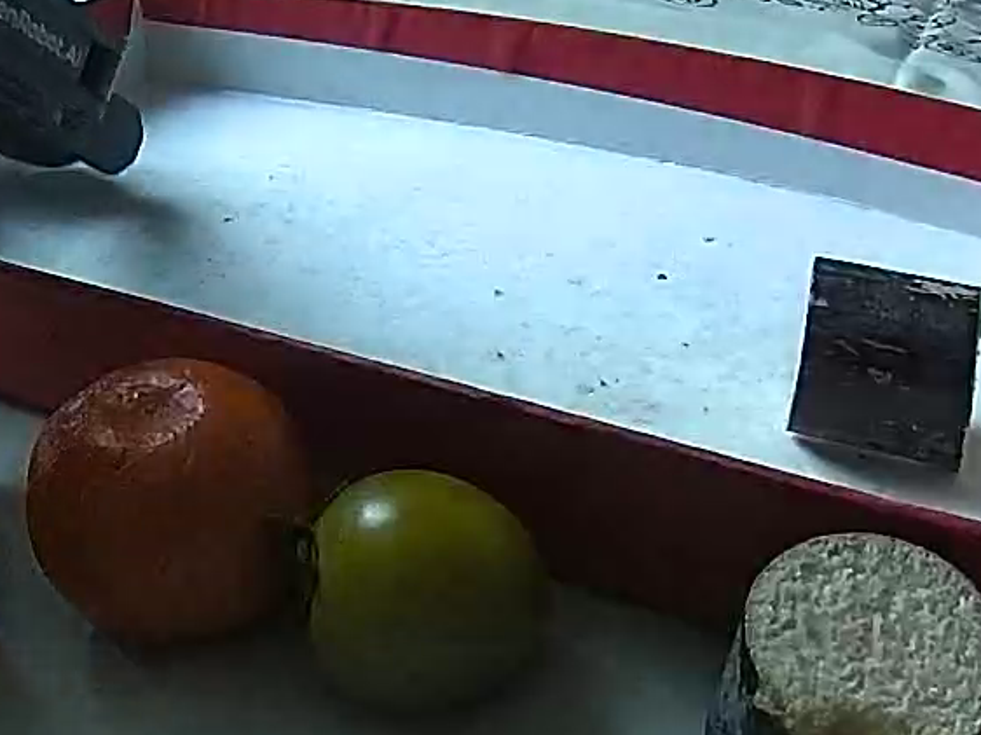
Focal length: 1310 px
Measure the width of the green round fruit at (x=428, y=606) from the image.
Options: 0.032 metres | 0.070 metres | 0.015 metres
0.032 metres

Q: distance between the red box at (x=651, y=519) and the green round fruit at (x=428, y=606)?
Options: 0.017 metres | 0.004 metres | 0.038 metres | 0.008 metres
0.038 metres

